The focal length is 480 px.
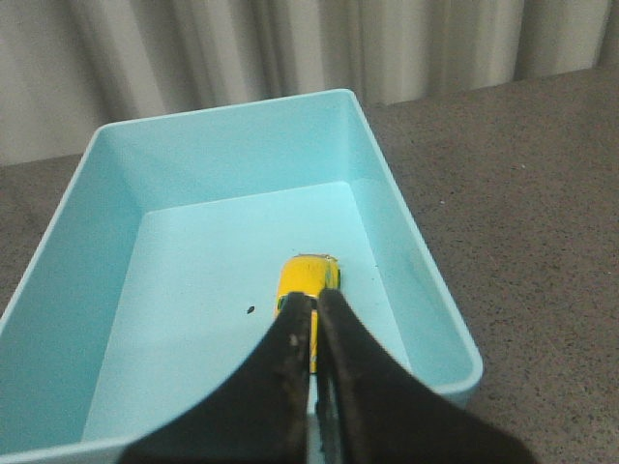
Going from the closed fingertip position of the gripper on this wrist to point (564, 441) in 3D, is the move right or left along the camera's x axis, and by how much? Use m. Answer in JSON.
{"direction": "right", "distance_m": 0.152}

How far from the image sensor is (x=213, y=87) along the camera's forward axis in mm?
605

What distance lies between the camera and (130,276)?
428 mm

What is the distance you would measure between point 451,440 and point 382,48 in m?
0.603

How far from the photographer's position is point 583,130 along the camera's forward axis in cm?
55.9

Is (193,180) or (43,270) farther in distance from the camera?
(193,180)

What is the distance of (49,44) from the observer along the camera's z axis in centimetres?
53.7

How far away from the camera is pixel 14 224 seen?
0.518 meters

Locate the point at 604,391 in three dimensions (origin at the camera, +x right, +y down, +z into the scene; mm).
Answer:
(189, 115, 309)

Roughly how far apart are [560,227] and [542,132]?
0.175 meters

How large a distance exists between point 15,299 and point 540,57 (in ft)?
2.191

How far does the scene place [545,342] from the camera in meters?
0.342

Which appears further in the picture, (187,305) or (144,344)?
(187,305)

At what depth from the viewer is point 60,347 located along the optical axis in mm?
311

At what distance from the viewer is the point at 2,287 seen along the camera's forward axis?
1.446ft

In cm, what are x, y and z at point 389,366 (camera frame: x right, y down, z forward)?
(1.3, 2.5, 7.6)

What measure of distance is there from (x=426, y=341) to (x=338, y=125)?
248 millimetres

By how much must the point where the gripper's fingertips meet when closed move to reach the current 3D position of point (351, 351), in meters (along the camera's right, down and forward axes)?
(0.007, -0.009, -0.035)

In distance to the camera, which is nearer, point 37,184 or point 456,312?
point 456,312

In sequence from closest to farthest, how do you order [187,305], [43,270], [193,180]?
1. [43,270]
2. [187,305]
3. [193,180]

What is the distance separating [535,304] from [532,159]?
0.210 meters

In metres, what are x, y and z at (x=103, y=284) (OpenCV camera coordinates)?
(-0.166, 0.058, 0.385)

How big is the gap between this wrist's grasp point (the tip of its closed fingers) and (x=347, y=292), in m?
0.276

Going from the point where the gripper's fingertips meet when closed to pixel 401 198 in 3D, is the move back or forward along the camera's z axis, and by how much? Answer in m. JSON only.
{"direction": "forward", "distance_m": 0.197}

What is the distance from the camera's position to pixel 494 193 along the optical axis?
0.483 metres

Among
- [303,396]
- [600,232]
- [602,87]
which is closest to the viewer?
[303,396]

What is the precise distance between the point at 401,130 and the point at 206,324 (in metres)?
0.357
